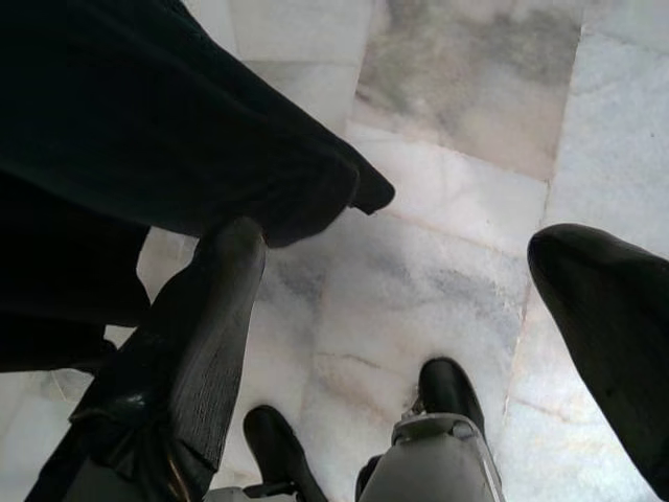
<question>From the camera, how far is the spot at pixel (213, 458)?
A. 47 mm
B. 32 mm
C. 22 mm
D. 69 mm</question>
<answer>D</answer>
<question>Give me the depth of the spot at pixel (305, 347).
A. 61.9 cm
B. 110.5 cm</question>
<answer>A</answer>
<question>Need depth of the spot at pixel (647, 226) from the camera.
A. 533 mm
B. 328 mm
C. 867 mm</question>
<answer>A</answer>
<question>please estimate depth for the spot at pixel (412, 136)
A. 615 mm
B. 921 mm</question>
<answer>A</answer>
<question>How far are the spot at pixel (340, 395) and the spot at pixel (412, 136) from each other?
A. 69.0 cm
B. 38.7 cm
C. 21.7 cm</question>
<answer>B</answer>
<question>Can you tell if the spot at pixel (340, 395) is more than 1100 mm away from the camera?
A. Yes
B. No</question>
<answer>B</answer>
